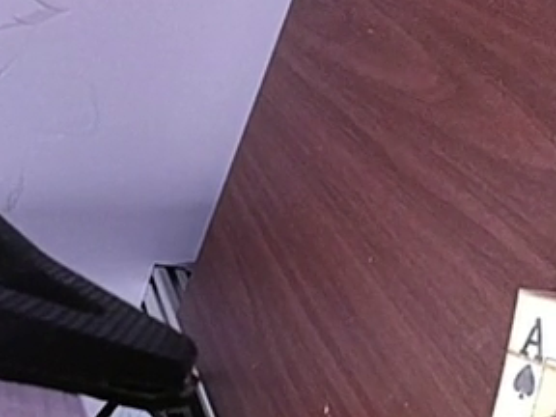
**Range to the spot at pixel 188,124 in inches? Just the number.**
20.0

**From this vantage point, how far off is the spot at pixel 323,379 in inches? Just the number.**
13.4

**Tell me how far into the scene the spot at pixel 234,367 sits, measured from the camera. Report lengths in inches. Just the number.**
16.9

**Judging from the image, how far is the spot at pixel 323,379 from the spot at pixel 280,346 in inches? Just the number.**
1.9

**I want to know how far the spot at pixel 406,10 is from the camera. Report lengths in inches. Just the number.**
12.6

